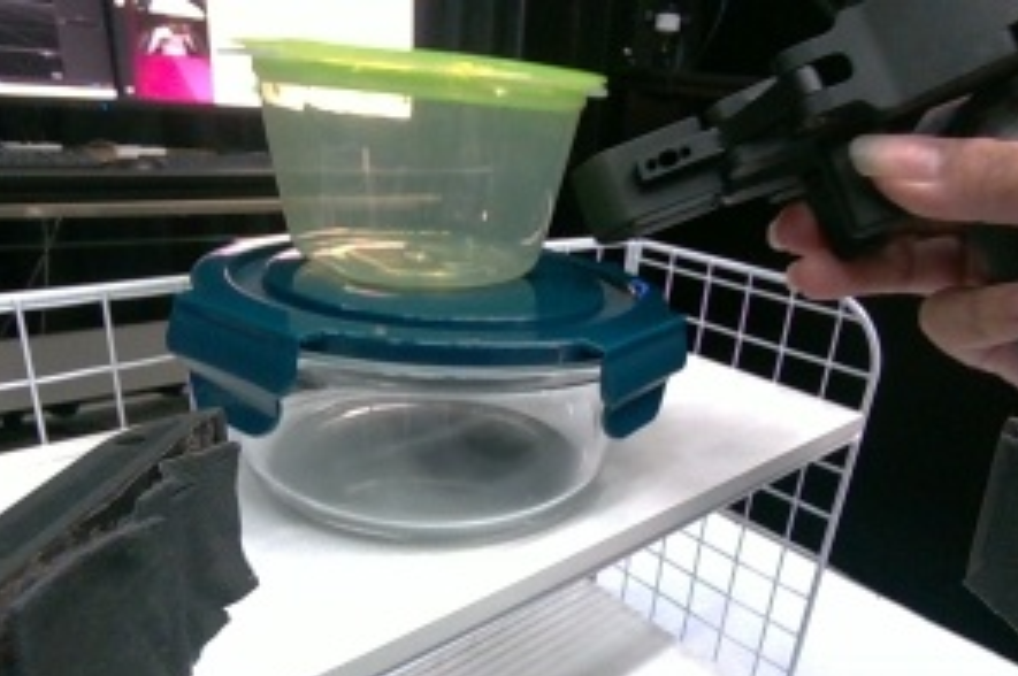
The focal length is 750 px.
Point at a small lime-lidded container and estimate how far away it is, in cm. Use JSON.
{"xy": [419, 136], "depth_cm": 20.2}
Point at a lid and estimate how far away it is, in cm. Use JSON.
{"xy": [578, 319], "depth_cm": 21.1}
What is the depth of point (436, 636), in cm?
19.4
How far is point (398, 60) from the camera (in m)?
0.192
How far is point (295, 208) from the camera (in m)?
0.223
